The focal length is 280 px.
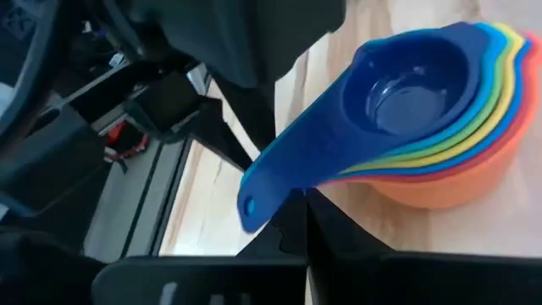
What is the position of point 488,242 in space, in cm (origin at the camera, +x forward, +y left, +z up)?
(12.9, -10.0, -4.1)

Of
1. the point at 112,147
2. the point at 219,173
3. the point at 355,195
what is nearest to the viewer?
the point at 355,195

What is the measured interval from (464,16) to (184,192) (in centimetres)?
27.1

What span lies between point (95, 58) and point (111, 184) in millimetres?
1780

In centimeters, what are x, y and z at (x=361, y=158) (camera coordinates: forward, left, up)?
(10.8, -3.3, -0.1)

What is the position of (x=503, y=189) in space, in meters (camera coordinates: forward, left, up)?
(0.135, -0.112, -0.017)

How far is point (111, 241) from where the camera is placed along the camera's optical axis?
163.1 centimetres

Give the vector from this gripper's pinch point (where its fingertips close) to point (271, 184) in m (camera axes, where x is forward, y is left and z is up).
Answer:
(0.029, 0.013, 0.004)

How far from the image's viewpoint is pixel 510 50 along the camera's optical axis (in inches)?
3.73

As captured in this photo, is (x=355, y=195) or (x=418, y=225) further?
(x=355, y=195)

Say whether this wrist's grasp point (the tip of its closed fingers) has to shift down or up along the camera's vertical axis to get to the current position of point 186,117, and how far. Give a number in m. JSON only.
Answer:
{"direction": "up", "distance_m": 0.036}

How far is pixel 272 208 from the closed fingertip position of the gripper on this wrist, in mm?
30

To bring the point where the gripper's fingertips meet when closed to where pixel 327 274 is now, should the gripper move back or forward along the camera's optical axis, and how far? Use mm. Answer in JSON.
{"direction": "back", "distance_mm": 41}

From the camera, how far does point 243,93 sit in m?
0.16

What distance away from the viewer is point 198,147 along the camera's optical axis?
0.963 feet

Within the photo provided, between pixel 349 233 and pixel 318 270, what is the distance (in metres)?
0.02

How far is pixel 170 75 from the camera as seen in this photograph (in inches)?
4.69

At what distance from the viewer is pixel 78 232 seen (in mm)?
1730

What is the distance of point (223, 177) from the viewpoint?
0.25 meters

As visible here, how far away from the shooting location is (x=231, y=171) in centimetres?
24.9

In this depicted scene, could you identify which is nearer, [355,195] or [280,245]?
[280,245]

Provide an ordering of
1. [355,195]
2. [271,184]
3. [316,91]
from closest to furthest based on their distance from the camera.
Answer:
[271,184], [355,195], [316,91]

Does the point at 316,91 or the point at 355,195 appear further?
the point at 316,91

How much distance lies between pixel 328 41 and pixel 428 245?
7.56 inches

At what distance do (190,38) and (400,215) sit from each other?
140mm

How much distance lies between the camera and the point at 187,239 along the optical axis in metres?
0.24

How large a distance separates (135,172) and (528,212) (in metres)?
2.00
